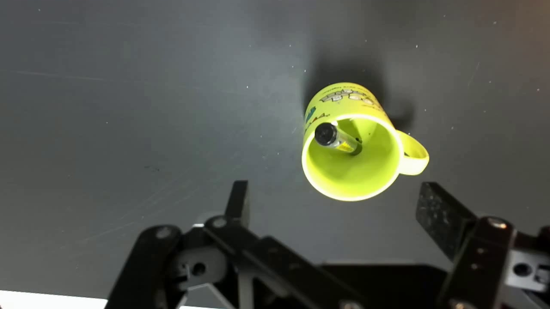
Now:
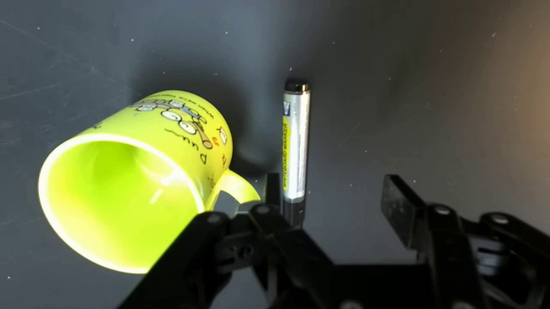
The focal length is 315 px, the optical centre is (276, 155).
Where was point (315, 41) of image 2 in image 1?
[430, 21]
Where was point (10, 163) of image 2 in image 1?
[241, 178]
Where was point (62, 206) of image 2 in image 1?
[319, 179]
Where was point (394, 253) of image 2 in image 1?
[537, 154]
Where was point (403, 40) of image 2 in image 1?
out of view
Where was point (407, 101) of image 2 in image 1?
[514, 33]
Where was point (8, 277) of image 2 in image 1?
hidden
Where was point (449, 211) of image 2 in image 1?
on the gripper
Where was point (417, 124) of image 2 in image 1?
[528, 46]
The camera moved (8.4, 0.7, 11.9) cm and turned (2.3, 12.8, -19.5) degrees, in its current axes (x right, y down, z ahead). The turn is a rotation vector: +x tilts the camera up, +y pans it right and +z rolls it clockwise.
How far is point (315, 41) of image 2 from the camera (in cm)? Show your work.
Same point in image 1: (430, 21)
Lens distortion: small
Without the rotation = (430, 21) rotated by (-2.3, -12.8, 19.5) degrees = (379, 88)
Shift in x = 379 - 315 = 64 px
Pixels from centre = 379 - 276 = 103 px
Depth = (focal length * move right - pixels from centre * move ahead) / shift = (315 * 8.4 - 103 * 11.9) / 64 = (2646 - 1225.7) / 64 = 1420.3 / 64 = 22.2 cm
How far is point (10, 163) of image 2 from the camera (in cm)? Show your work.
Same point in image 1: (241, 178)
Lens distortion: small
Without the rotation = (241, 178) rotated by (-2.3, -12.8, 19.5) degrees = (159, 166)
Shift in x = 159 - 10 = 149 px
Pixels from centre = 159 - 276 = -117 px
Depth = (focal length * move right - pixels from centre * move ahead) / shift = (315 * 8.4 - (-117) * 11.9) / 149 = (2646 - (-1392.3)) / 149 = 4038.3 / 149 = 27.1 cm
